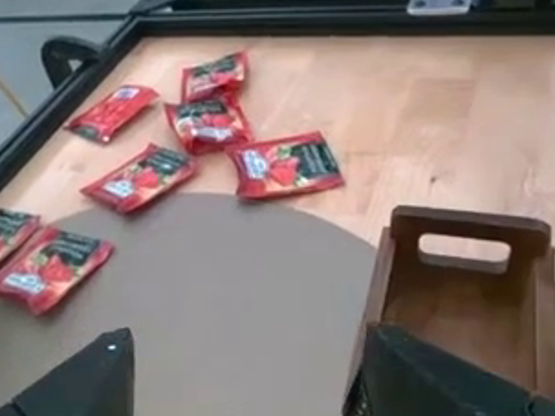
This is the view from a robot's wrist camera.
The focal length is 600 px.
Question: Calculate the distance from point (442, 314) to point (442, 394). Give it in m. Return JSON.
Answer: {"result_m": 0.255}

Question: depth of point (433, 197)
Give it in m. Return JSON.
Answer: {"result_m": 0.400}

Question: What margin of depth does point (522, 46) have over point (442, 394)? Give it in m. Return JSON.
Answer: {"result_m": 0.435}

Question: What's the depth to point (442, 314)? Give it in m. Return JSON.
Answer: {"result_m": 0.324}

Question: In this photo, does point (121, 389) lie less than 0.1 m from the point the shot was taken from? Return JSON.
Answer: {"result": true}

